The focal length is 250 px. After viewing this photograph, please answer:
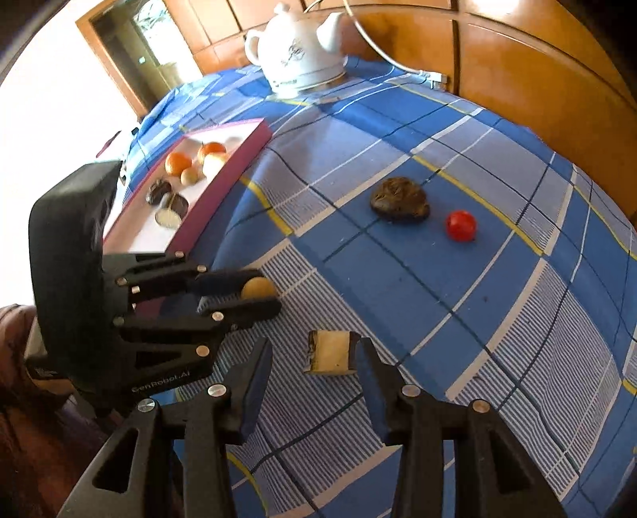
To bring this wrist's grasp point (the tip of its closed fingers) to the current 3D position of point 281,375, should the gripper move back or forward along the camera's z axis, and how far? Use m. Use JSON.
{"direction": "forward", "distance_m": 0.032}

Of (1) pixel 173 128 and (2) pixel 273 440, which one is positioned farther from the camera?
(1) pixel 173 128

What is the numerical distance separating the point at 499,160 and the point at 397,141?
0.13 metres

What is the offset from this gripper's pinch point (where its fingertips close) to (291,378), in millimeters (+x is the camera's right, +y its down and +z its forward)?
(-16, 32, 29)

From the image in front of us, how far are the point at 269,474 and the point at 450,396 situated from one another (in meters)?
0.13

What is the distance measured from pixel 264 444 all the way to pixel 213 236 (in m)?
0.19

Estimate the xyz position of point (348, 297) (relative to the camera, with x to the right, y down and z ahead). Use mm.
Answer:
(26, 14, 177)

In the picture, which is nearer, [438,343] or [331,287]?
[438,343]

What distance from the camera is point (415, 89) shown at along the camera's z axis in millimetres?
290

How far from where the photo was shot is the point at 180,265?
165 mm

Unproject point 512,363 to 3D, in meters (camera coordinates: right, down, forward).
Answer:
(0.143, 0.060, 0.124)

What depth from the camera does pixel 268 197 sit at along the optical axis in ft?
0.74

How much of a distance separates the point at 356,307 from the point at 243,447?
133mm

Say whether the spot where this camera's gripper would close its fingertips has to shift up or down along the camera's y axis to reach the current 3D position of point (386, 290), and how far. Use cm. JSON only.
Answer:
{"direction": "up", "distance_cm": 2.8}

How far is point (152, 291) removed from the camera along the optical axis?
0.496 feet

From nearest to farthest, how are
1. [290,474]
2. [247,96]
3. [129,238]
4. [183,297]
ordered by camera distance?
[290,474] → [183,297] → [129,238] → [247,96]

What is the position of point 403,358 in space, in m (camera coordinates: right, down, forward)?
(0.060, 0.053, 0.149)

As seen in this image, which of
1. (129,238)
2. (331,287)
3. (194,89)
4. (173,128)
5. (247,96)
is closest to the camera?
(331,287)

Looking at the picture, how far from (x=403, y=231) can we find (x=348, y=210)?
0.172ft

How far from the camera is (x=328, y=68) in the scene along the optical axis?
0.31m

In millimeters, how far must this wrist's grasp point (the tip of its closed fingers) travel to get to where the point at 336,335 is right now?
14

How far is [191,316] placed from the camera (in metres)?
0.13

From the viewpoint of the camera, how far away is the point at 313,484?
0.389 feet

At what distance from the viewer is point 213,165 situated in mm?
248

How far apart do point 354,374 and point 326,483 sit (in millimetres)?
79

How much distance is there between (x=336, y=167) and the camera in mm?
238

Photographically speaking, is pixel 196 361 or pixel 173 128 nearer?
pixel 196 361
